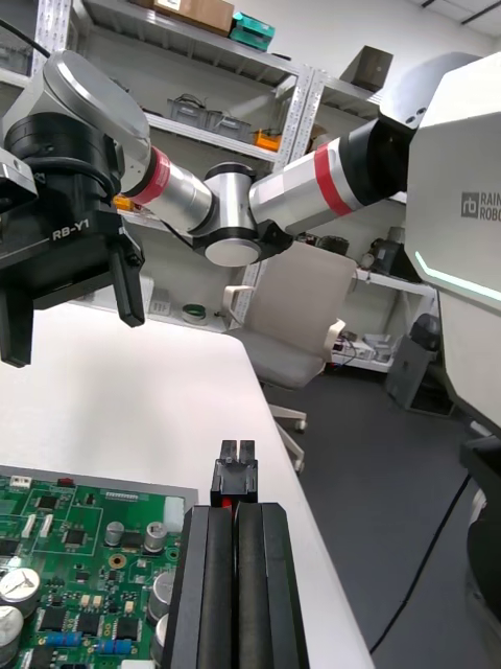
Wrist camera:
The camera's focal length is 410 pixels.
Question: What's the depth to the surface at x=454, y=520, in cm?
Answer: 200.5 cm

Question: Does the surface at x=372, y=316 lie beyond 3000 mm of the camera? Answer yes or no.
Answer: yes

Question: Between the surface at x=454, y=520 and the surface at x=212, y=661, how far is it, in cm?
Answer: 236.3 cm

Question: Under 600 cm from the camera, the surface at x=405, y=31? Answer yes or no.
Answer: yes

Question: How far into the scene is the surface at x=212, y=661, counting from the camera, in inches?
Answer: 2.6 in

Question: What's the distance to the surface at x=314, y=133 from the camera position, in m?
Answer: 2.994 m

